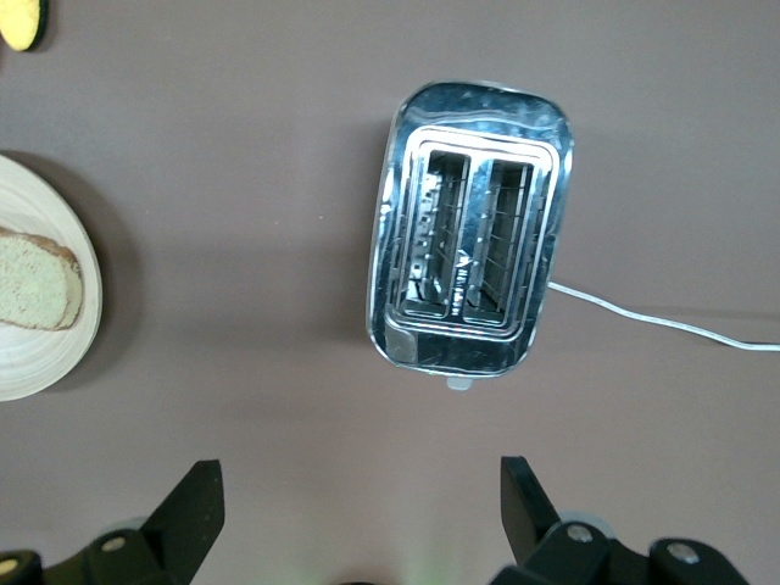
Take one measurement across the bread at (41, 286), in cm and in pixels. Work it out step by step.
True size ~ 11.1 cm
Edge pixels: (41, 237), (41, 329)
Apparent size = 329 - 237 = 92 px
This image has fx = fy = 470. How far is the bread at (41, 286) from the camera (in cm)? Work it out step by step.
Depth = focal length * true size / apparent size = 470 * 11.1 / 92 = 56.7 cm
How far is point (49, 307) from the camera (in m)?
0.55
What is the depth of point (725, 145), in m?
0.56
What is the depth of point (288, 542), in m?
0.66
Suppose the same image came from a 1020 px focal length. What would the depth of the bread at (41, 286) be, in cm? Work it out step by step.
Depth = focal length * true size / apparent size = 1020 * 11.1 / 92 = 123.1 cm
